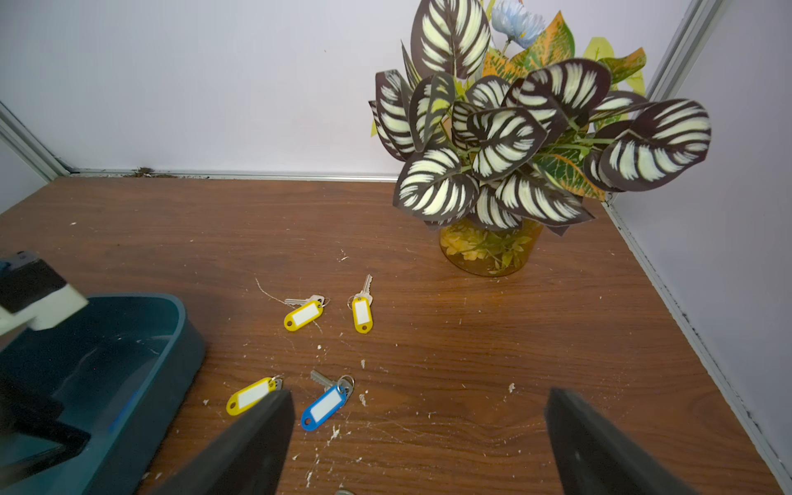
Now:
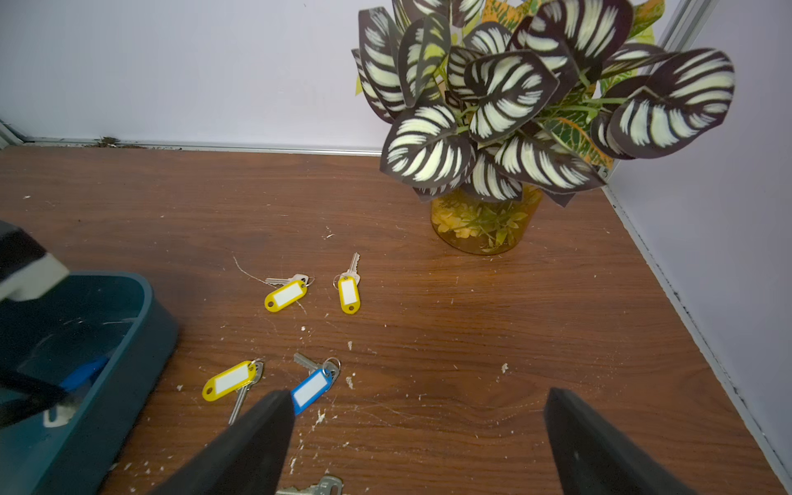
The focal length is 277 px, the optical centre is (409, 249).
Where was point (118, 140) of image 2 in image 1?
[153, 170]
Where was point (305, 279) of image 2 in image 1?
[321, 299]
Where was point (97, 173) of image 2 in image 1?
[134, 201]
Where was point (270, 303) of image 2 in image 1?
[289, 323]
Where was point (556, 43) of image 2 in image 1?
[545, 99]
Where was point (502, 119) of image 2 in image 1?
[501, 160]
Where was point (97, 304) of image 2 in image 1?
[135, 323]
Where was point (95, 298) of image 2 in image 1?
[134, 317]
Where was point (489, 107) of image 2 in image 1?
[489, 150]
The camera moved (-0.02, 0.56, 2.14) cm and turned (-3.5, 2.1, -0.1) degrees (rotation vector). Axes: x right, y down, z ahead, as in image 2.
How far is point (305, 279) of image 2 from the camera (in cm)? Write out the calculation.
Match in image 1: (321, 299)
Lens distortion: small
Without the rotation = (321, 299) rotated by (3.5, -2.1, 0.1) degrees = (310, 282)
Disparity in x = 310 - 305 = 5 px, too small to triangulate
Estimated depth ≈ 36.3 cm
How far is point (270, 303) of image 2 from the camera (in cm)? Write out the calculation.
Match in image 1: (289, 323)
Lens distortion: small
Without the rotation = (289, 323) rotated by (3.5, -2.1, 0.1) degrees = (278, 306)
Disparity in x = 278 - 270 = 8 px, too small to triangulate
Estimated depth ≈ 33.9 cm
